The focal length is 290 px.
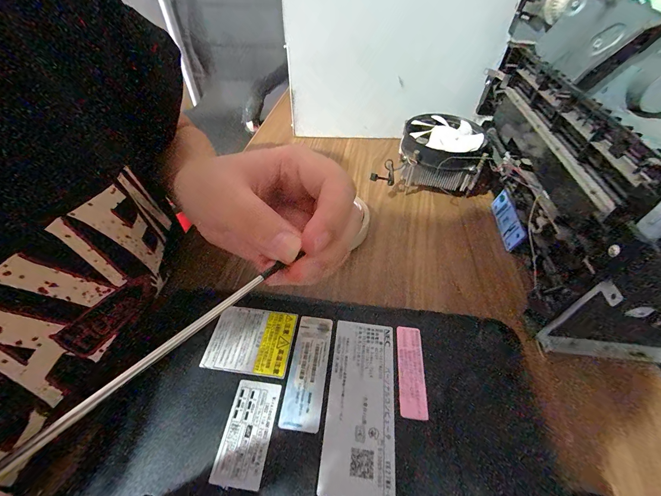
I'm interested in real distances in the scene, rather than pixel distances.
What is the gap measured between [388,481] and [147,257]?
0.210m

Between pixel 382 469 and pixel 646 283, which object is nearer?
pixel 382 469

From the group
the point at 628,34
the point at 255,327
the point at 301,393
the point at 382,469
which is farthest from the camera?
the point at 628,34

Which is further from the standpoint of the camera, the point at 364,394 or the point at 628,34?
the point at 628,34

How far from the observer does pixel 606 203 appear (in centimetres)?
18.7

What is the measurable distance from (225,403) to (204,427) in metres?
0.016

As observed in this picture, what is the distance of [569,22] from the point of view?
11.91 inches

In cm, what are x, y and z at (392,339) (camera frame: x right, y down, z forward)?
(4.3, 6.3, 19.9)

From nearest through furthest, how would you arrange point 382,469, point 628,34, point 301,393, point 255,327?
1. point 382,469
2. point 301,393
3. point 255,327
4. point 628,34

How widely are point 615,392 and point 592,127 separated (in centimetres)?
19.3

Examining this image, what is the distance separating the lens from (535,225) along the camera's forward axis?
0.839 ft

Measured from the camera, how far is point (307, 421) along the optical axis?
16.5cm

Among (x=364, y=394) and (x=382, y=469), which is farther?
(x=364, y=394)

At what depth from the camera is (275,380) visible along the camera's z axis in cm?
17.9

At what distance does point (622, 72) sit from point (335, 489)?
1.580 ft

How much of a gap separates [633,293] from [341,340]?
18.9 cm

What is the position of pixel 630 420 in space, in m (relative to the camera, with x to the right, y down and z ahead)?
(0.209, 0.120, 0.201)

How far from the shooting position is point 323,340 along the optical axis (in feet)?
0.648

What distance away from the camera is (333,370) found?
0.602 feet

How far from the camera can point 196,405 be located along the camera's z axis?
0.172 m

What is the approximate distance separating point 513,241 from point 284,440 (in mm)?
281

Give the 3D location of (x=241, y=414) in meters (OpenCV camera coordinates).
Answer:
(-0.052, 0.096, 0.167)

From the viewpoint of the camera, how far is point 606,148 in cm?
19.1
